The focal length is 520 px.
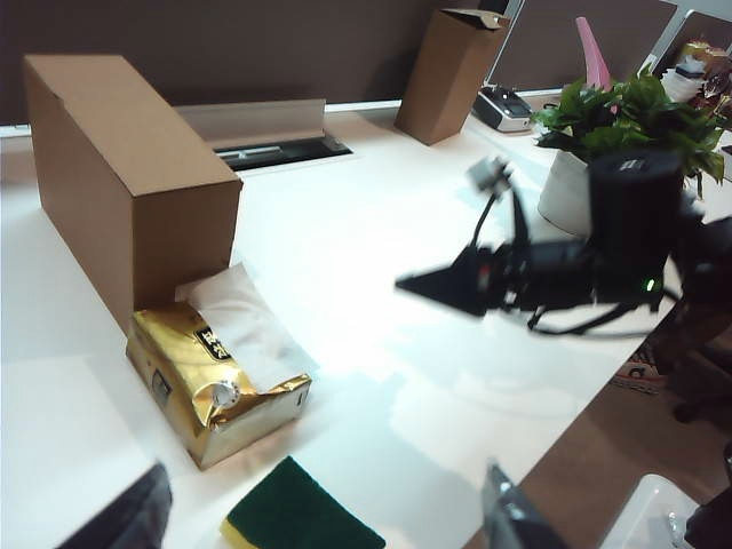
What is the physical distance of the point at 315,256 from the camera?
677 mm

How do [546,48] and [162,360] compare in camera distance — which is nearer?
[162,360]

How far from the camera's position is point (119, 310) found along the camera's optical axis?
48.0 cm

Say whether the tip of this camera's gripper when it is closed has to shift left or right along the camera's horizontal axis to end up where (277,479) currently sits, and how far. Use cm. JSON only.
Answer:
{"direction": "left", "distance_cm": 6.7}

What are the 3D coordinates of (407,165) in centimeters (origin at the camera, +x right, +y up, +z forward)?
(6.0, 21.0, 98.2)

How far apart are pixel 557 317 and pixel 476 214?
0.25 m

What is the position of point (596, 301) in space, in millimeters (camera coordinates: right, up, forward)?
(170, -20, 401)

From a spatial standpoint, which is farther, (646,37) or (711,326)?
(646,37)

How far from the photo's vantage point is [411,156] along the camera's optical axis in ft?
3.33

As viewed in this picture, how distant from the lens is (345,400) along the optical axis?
516mm

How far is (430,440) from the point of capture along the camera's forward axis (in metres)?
0.51

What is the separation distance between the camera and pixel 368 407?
519 mm

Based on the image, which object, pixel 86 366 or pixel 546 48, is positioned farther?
pixel 546 48

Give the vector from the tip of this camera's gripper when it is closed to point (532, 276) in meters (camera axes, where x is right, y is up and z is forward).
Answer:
(0.131, 0.038, 0.311)

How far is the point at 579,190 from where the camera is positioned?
92.2 centimetres

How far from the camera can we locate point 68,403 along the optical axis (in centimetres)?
42.6

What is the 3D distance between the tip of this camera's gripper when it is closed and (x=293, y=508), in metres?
0.33

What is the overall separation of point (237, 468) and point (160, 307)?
0.503 feet

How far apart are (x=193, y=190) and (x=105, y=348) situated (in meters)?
0.18

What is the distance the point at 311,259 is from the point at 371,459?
283 mm

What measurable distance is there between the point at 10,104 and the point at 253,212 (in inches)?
12.19

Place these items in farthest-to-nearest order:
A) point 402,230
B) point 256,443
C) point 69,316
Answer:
point 402,230, point 69,316, point 256,443

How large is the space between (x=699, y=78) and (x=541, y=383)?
6.548ft

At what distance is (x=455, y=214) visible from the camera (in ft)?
2.93

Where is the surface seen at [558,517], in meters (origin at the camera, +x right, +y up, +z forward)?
(0.495, -0.655, 1.415)

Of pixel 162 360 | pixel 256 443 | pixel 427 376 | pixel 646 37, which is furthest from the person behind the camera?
pixel 646 37

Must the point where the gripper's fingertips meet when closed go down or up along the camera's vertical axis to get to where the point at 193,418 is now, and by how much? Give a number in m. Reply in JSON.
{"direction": "down", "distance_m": 0.072}
